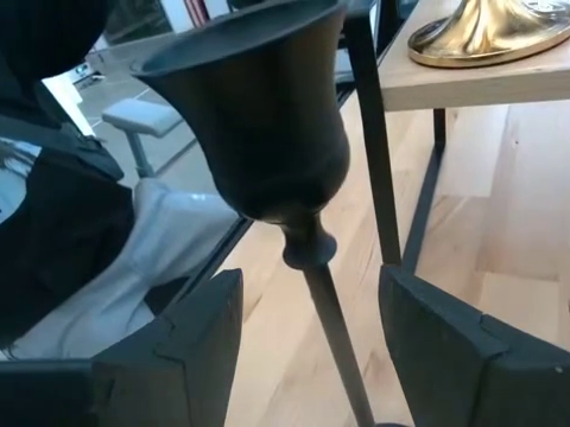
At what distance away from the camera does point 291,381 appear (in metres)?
0.231

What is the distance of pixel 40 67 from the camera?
2.276 feet

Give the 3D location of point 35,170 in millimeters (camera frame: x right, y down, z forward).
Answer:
(-425, -74, 639)

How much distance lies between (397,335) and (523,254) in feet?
0.682

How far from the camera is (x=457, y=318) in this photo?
7.3 centimetres

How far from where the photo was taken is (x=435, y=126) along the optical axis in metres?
0.394

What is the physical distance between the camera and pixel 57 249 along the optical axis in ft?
2.203

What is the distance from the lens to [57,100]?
2.475 feet

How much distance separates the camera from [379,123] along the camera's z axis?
175mm

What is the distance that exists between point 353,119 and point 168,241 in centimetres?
47.4

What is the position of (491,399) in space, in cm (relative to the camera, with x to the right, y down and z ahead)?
(3.3, 2.9, 6.0)

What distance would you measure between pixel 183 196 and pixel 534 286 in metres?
0.730

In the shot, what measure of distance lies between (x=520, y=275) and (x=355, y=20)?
19.0cm

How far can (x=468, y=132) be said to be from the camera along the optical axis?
383mm

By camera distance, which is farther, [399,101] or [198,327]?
[399,101]

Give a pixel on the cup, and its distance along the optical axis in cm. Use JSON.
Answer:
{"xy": [259, 119], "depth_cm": 7.7}

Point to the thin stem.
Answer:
[320,311]

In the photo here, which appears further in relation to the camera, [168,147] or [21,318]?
[168,147]

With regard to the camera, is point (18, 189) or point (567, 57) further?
point (18, 189)
